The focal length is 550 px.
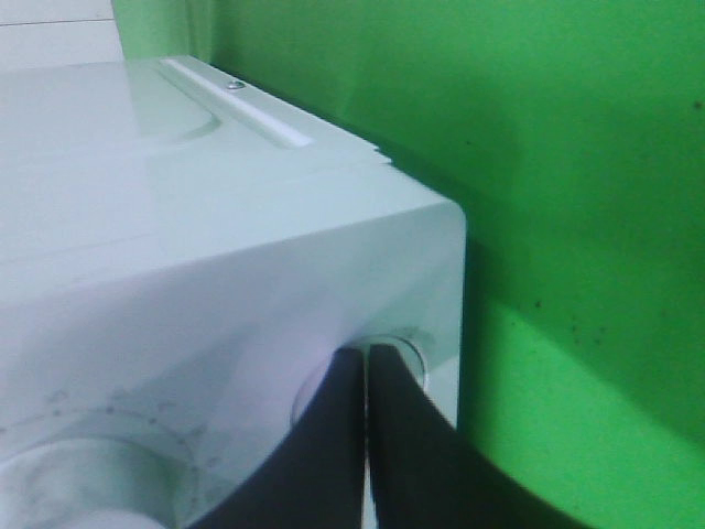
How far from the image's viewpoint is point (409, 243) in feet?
0.379

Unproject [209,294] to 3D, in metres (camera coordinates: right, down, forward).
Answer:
(-0.026, 0.009, 0.099)

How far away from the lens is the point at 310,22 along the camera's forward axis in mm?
212

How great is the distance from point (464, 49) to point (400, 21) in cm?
3.0

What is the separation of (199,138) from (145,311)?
0.269ft

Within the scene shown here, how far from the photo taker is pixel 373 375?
102mm

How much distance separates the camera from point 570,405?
0.127 m

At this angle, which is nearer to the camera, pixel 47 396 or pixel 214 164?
pixel 47 396

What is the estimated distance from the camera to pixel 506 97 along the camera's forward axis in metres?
0.129

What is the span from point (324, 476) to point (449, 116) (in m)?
0.106

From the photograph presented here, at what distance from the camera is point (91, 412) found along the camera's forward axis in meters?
0.098

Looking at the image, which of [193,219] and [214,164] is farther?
[214,164]

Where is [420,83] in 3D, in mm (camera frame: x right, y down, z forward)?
(19, -46, 158)

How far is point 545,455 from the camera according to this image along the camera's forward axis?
0.138 metres

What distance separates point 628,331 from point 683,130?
0.040 metres

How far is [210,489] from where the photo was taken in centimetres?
11.5

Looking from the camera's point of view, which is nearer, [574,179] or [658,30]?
[658,30]

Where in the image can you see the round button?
(405,351)
